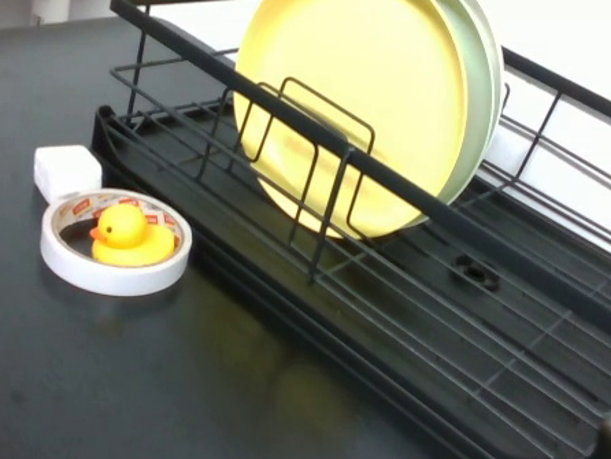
Depth comparison between the spot at pixel (140, 299) and the spot at pixel (529, 4): which is farther?
(A) the spot at pixel (529, 4)
(B) the spot at pixel (140, 299)
Answer: A
Depth reading at the spot at pixel (19, 362)?
(A) 82 cm
(B) 44 cm
(C) 23 cm
Answer: B
Can you tell me whether the spot at pixel (204, 408) or the spot at pixel (4, 166) is closer to the camera?
(A) the spot at pixel (204, 408)
(B) the spot at pixel (4, 166)
Answer: A
